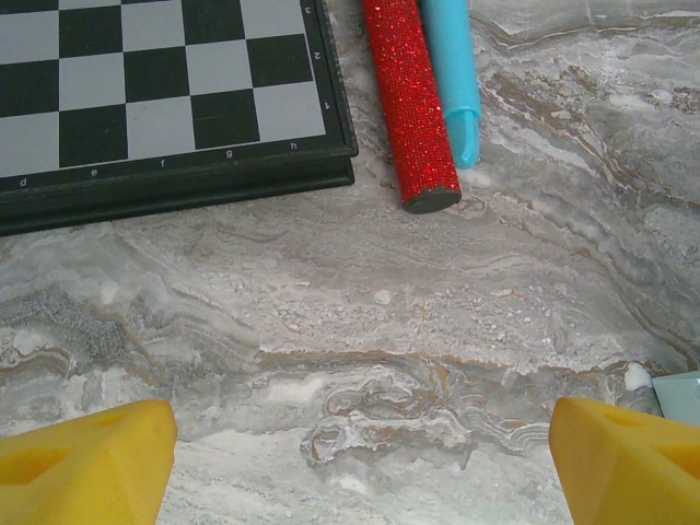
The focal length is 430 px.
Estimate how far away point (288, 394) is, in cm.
26.7
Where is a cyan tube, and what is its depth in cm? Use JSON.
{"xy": [455, 77], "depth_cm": 30.6}
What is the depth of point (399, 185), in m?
0.292
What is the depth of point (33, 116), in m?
0.261
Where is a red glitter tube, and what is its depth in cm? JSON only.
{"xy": [410, 103], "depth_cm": 29.1}
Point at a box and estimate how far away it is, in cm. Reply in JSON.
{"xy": [680, 392], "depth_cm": 26.2}
